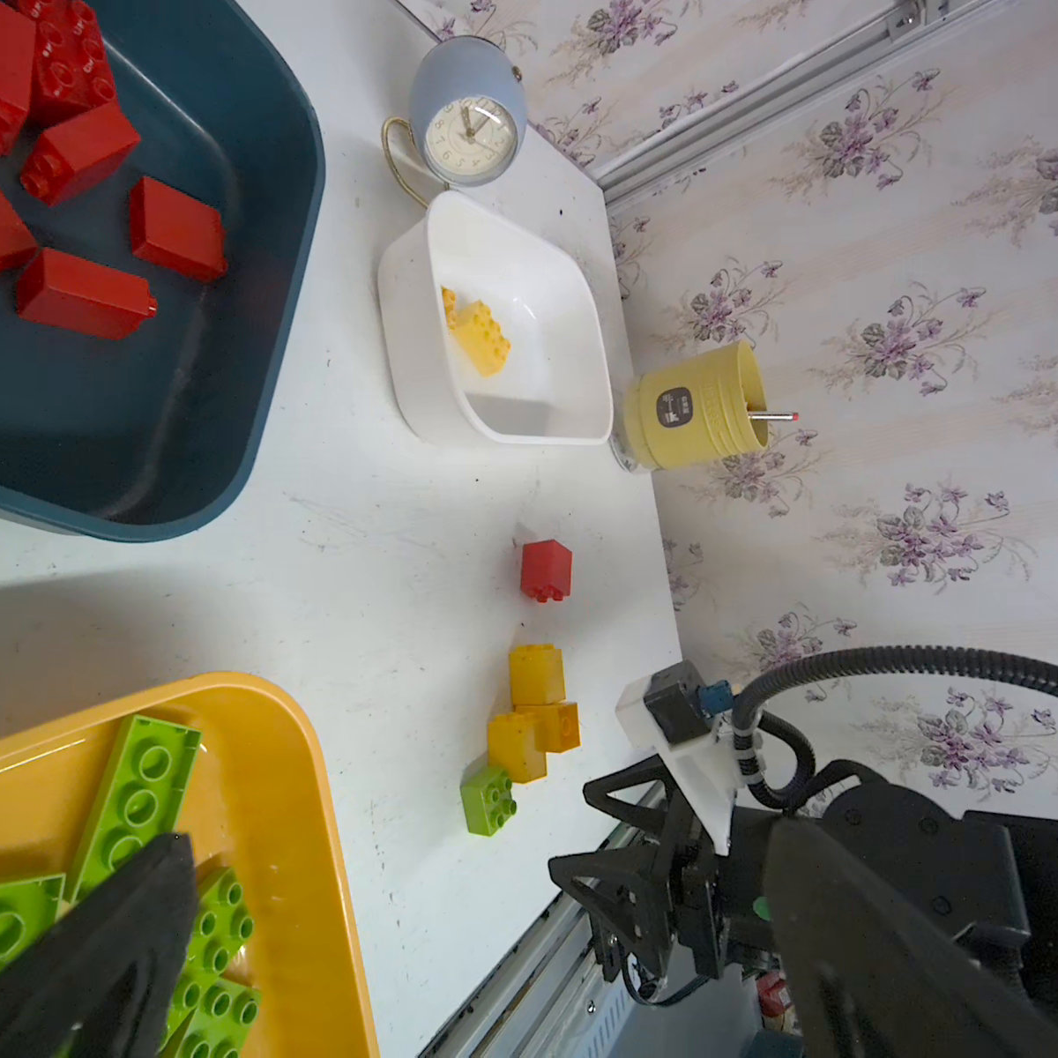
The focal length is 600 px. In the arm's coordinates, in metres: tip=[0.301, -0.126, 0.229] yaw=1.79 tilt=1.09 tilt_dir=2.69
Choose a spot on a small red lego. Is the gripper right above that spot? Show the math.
Small red lego: pixel (84, 148)
Spot straight below the gripper: (37, 785)
Offset right in the image ~ -0.037 m, ignoring height (the point only appears right of the landing spot because of the viewpoint)
Offset up in the image ~ 0.236 m
Image right, in the arm's axes = (cos(yaw), sin(yaw)) = (cos(1.79), sin(1.79)) = (-0.217, 0.976)
Image up, in the arm's axes = (-sin(yaw), cos(yaw)) = (-0.976, -0.217)
Move = offset right * image right + offset up * image up = -0.037 * (-0.217, 0.976) + 0.236 * (-0.976, -0.217) = (-0.222, -0.087) m
New position = tip + move = (0.301, -0.126) + (-0.222, -0.087) = (0.079, -0.213) m
Distance to move = sqrt((-0.222)**2 + (-0.087)**2) = 0.238 m
Lined up (within 0.02 m)? 0.238 >= 0.02, so no
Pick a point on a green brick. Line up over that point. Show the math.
Green brick: pixel (490, 806)
Spot straight below the gripper: (37, 785)
Offset right in the image ~ 0.267 m
Offset up in the image ~ -0.032 m
Image right, in the arm's axes = (cos(yaw), sin(yaw)) = (cos(1.79), sin(1.79)) = (-0.217, 0.976)
Image up, in the arm's axes = (-sin(yaw), cos(yaw)) = (-0.976, -0.217)
Move = offset right * image right + offset up * image up = 0.267 * (-0.217, 0.976) + (-0.032) * (-0.976, -0.217) = (-0.027, 0.268) m
New position = tip + move = (0.301, -0.126) + (-0.027, 0.268) = (0.274, 0.142) m
Distance to move = sqrt((-0.027)**2 + 0.268**2) = 0.269 m
Lined up before the move (within 0.02 m)? 0.269 >= 0.02, so no
